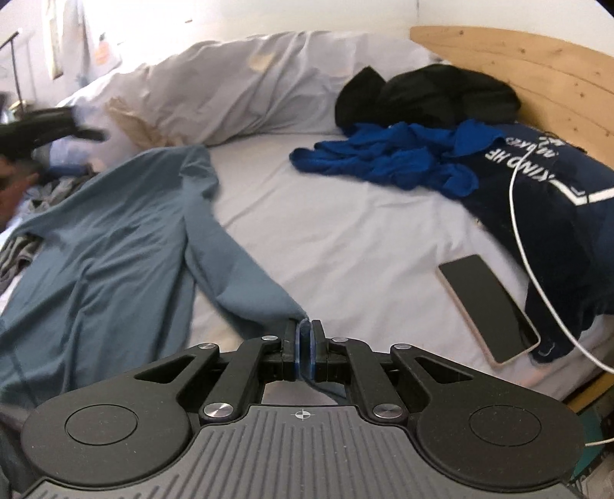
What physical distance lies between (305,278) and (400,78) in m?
0.576

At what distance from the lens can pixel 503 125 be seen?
0.472 meters

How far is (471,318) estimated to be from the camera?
10.71 inches

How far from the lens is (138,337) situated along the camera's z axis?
0.277 m

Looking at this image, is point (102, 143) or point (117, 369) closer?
point (117, 369)

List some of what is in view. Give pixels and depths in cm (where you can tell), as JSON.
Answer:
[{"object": "slate-blue long-sleeved shirt", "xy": [107, 250], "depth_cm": 39.3}, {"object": "bright blue garment", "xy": [388, 161], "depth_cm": 50.8}, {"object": "white cable", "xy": [524, 256]}, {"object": "wooden headboard", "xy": [537, 65]}, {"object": "black garment", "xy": [429, 91], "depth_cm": 53.5}, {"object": "phone", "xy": [487, 307], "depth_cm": 27.8}]

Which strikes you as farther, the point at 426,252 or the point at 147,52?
the point at 147,52

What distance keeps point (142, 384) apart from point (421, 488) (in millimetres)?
66

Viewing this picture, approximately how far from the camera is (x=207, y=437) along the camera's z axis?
0.152 feet

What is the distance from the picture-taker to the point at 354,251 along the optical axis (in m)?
0.370

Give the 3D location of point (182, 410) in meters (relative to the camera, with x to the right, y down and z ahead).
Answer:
(-0.026, 0.034, 0.053)

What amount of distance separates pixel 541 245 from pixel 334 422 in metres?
0.354

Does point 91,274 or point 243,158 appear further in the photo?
point 243,158

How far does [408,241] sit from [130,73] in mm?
880

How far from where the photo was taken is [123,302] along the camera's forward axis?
31.4cm

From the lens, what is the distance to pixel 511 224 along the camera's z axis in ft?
1.040

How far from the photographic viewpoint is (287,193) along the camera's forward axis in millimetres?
495

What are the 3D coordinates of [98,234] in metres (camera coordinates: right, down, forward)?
(-0.372, -0.040, 0.429)
